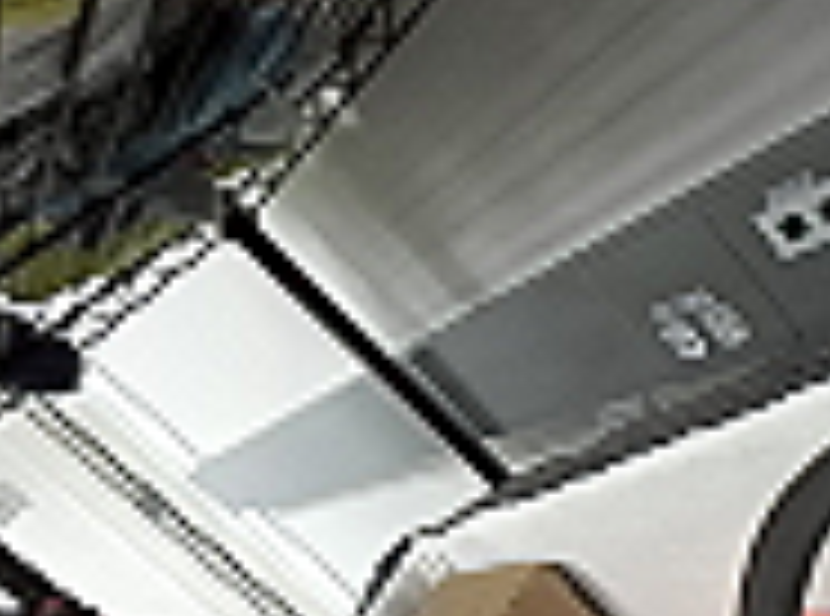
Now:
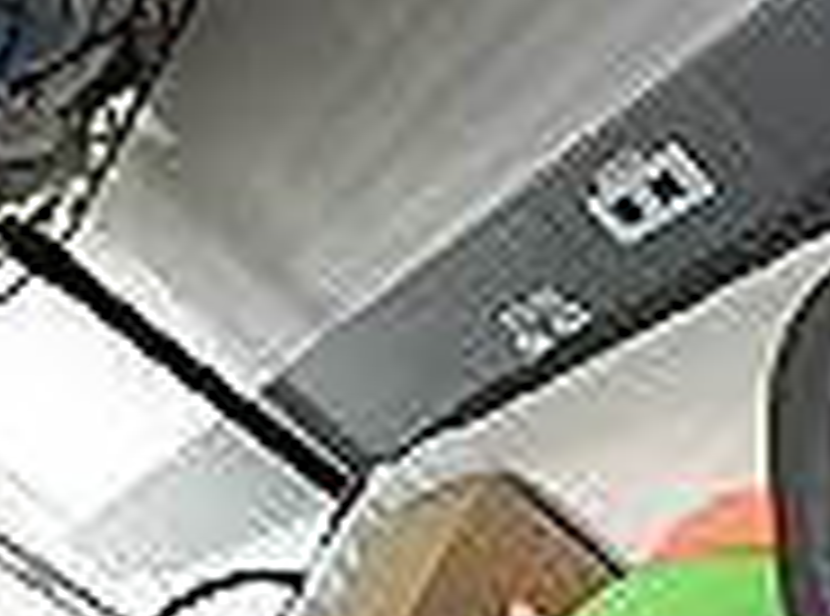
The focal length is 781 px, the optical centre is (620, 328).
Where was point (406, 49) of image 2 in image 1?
[594, 63]
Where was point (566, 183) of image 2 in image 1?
[735, 197]
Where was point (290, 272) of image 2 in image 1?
[447, 250]
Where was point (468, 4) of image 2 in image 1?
[661, 29]
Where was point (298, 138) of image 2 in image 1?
[479, 134]
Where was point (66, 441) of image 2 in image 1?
[211, 385]
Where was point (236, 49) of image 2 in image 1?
[435, 52]
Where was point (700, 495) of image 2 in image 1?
out of view
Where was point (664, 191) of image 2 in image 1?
out of view
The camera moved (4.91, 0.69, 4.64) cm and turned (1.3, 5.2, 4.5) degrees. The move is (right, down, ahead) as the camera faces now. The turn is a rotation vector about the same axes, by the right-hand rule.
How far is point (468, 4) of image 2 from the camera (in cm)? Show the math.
Same point in image 1: (661, 29)
Lens distortion: small
Without the rotation = (661, 29) rotated by (-1.3, -5.2, -4.5) degrees = (567, 49)
Parallax in x = 567 − 468 = 99 px
Pixels from centre = 567 − 620 = -53 px
Depth = (focal length × move right − pixels from centre × move ahead) ÷ parallax = (781 × 4.91 − (-53) × 4.64) ÷ 99 = (3834.71 − (-245.92)) ÷ 99 = 4080.63 ÷ 99 = 41.2 cm
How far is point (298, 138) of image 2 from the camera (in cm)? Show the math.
Same point in image 1: (479, 134)
Lens distortion: small
Without the rotation = (479, 134) rotated by (-1.3, -5.2, -4.5) degrees = (391, 163)
Parallax in x = 391 − 298 = 93 px
Pixels from centre = 391 − 620 = -229 px
Depth = (focal length × move right − pixels from centre × move ahead) ÷ parallax = (781 × 4.91 − (-229) × 4.64) ÷ 93 = (3834.71 − (-1062.56)) ÷ 93 = 4897.27 ÷ 93 = 52.7 cm
